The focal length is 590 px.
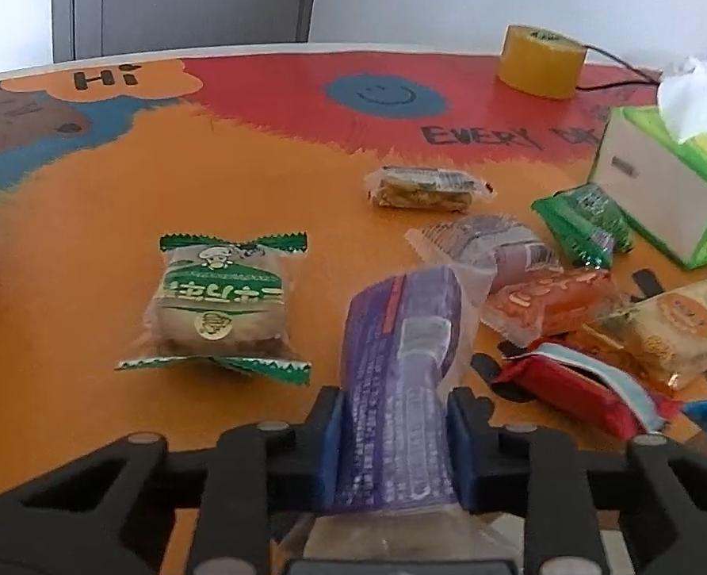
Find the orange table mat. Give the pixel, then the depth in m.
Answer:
(72, 239), 0.253 m

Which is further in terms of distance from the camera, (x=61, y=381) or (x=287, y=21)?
(x=287, y=21)

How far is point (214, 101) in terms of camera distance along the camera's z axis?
0.391m

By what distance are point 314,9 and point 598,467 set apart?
1.991 metres

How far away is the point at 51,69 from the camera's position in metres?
0.413

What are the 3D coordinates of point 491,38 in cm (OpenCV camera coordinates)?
(27.6, -50.8, 111.0)

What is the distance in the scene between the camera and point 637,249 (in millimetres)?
310

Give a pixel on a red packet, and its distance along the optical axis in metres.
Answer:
(579, 382), 0.196 metres

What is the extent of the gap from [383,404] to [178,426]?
87 millimetres

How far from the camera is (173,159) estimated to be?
0.319 m

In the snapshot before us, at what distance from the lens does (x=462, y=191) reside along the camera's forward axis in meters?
0.303

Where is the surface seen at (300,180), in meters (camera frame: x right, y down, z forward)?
(-0.029, -0.058, 0.319)

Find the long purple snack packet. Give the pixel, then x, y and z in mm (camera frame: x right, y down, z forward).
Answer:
[405,366], at (12, 19, 140)

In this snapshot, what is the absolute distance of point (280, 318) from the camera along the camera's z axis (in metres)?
0.201

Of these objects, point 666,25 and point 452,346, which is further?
point 666,25

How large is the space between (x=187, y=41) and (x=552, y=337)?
1.844 metres

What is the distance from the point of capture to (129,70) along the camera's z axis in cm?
42.1

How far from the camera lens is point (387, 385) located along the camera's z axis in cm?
13.7

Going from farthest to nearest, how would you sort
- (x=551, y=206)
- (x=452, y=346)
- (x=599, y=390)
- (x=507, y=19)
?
(x=507, y=19), (x=551, y=206), (x=599, y=390), (x=452, y=346)

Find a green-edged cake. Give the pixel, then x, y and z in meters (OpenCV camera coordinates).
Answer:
(219,303), at (-0.047, 0.006, 0.203)

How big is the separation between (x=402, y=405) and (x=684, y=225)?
0.805 feet
